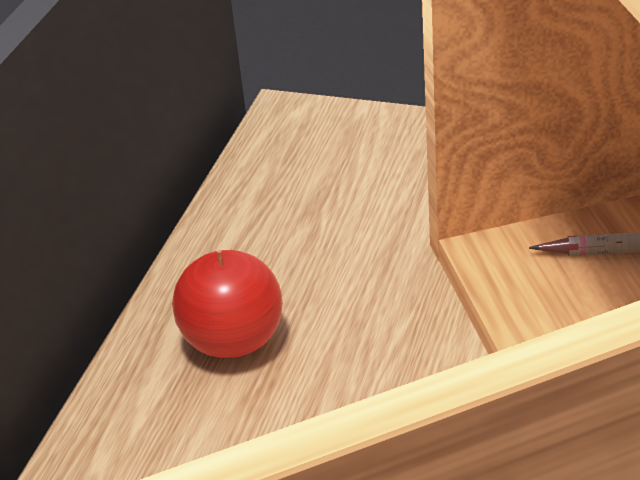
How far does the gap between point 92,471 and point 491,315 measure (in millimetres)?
243

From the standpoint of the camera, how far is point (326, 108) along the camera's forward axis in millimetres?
993

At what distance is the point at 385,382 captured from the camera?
2.516ft

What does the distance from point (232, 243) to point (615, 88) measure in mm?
263

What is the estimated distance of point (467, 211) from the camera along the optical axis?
0.828 metres

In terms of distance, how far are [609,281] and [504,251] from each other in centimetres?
6.7

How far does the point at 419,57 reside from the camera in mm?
2222

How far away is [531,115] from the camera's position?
2.609 ft

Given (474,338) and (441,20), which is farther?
(474,338)

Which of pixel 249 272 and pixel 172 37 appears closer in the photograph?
pixel 249 272

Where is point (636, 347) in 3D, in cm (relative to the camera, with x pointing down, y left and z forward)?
(2.6, -7.7, 32.4)

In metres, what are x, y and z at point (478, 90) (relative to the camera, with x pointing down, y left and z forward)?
(-0.086, -0.092, 0.774)

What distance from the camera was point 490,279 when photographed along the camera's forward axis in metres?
0.803

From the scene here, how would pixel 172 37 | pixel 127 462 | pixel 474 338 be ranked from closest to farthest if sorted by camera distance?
pixel 127 462 → pixel 474 338 → pixel 172 37

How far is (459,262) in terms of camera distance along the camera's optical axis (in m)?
0.817

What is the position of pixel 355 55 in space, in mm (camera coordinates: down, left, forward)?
(-309, -59, 2242)

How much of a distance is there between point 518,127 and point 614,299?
0.116 metres

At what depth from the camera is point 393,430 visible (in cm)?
30.8

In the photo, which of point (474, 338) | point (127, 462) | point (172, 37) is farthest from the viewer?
point (172, 37)

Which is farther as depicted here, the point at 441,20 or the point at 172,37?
the point at 172,37

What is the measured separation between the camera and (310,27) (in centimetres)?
232.6

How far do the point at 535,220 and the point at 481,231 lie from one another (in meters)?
0.036

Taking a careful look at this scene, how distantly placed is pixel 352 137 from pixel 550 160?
0.186 m
